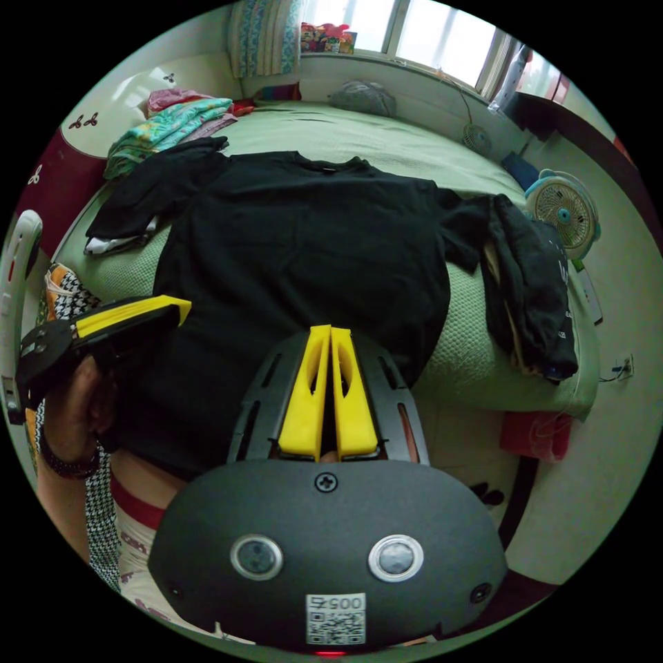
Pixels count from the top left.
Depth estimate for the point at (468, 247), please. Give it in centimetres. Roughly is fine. Estimated at 29 cm.
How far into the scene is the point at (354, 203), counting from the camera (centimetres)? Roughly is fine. Roughly 30 cm.
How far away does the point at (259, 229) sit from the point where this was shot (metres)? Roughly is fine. 0.27 m or so.
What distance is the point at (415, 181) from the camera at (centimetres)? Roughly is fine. I'd say 33 cm.
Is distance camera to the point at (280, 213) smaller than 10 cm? nope
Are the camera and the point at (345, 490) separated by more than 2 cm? yep
